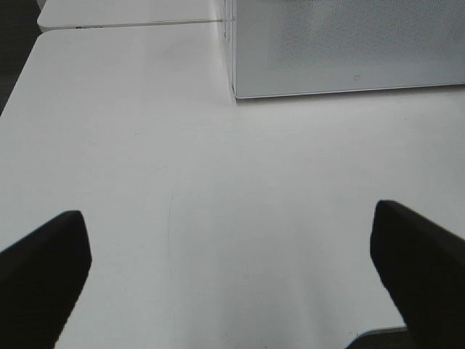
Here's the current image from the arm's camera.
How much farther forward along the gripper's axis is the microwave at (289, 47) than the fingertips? 37.3 cm
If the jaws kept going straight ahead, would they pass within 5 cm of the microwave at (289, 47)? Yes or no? no
